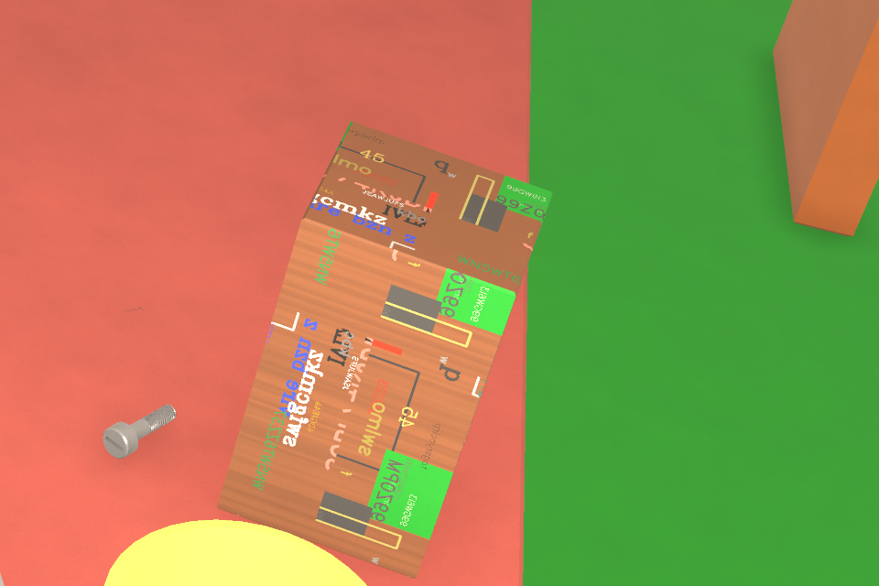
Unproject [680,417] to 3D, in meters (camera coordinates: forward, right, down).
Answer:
(2.527, 0.214, 0.110)

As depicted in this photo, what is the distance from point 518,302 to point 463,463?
0.354ft

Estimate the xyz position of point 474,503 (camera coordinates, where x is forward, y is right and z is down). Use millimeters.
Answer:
(991, 12, 73)

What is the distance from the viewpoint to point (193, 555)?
79.7cm

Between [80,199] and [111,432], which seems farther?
[80,199]

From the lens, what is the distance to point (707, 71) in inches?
119.84

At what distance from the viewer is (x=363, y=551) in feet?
3.109

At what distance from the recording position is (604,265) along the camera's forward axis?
8.823ft

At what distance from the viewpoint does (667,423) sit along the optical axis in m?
2.514

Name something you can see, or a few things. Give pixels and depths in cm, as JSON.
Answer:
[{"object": "bolt", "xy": [129, 435], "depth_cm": 95.4}]

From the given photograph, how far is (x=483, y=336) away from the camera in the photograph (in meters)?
0.892

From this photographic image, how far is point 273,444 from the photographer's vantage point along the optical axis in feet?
3.057

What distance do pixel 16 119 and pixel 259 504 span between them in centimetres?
23.4

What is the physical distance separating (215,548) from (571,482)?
1622mm

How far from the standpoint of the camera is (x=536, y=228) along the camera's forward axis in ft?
2.998

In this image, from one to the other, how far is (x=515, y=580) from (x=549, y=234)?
1.752 metres

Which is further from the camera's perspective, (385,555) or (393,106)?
(393,106)
